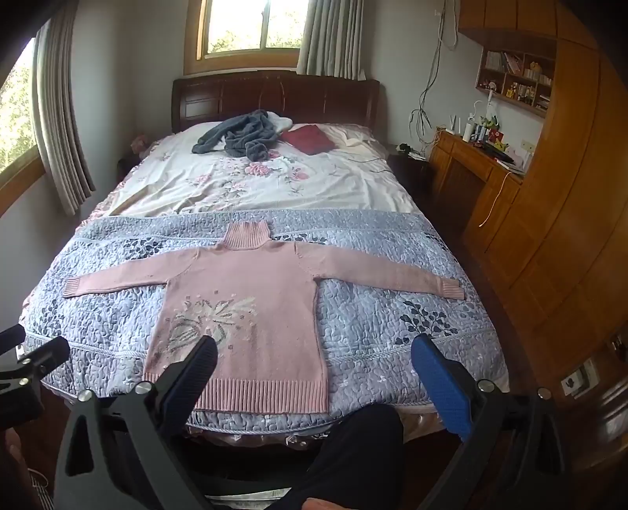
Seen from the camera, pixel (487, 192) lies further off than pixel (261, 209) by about 48.7 cm.
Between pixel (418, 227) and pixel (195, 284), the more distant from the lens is pixel (418, 227).
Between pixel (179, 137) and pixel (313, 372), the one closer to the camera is pixel (313, 372).
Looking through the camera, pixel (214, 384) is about 45.3 cm away.
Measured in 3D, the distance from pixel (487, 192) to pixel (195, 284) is 198.4 cm.
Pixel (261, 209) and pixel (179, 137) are 118.6 cm apart.
